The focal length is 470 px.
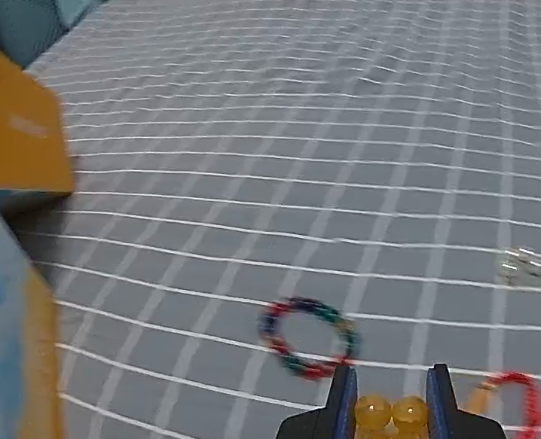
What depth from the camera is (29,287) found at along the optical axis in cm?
32.2

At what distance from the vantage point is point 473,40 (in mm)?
647

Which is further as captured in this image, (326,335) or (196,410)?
(326,335)

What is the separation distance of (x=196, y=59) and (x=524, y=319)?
657mm

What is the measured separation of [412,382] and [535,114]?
0.387 m

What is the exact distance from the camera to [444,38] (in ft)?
2.168

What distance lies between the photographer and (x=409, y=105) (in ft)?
1.697

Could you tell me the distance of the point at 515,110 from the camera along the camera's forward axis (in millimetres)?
487

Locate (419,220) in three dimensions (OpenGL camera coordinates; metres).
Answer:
(0.120, 0.000, -0.364)

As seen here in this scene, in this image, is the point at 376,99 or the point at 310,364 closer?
the point at 310,364

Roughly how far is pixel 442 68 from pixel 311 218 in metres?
0.344

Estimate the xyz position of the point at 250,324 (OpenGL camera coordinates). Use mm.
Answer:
(-15, -71, -314)

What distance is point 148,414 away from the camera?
0.275 meters

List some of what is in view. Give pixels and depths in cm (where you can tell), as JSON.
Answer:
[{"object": "multicoloured bracelet", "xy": [309, 341]}, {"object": "grey checked bed sheet", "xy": [460, 115], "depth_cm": 48.8}, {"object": "yellow bead bracelet", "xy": [389, 428]}, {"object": "red cord bracelet", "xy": [532, 401]}]

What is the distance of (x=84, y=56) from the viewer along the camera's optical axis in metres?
0.894

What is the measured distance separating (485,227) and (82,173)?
17.84 inches

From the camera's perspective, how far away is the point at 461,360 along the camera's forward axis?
0.841 feet

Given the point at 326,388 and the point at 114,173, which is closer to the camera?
the point at 326,388
